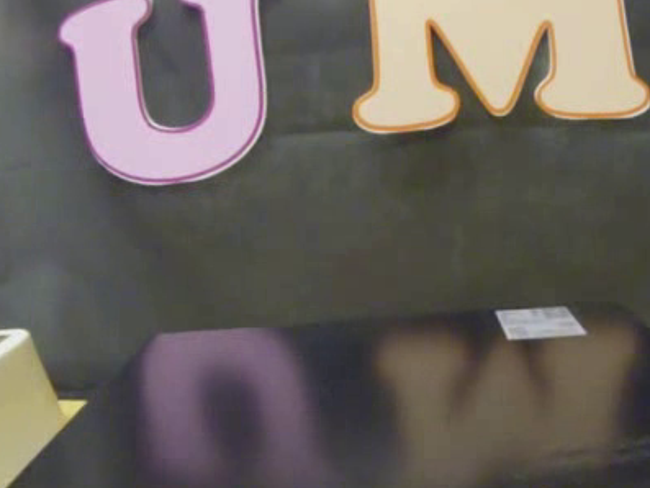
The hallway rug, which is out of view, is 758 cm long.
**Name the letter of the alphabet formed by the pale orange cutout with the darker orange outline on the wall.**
M

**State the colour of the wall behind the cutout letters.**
dark grey

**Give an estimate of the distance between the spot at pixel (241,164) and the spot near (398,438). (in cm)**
Roughly 51 centimetres.

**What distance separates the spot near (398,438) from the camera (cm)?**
Maybe 20 centimetres.

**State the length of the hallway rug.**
The hallway rug is 758 cm long.

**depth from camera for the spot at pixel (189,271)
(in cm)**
Looks like 69 centimetres.

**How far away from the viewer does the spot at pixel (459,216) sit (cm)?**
That's 62 centimetres.

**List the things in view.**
two letter cutouts, a dark wall, a glossy black surface, a white label, a pale yellow object

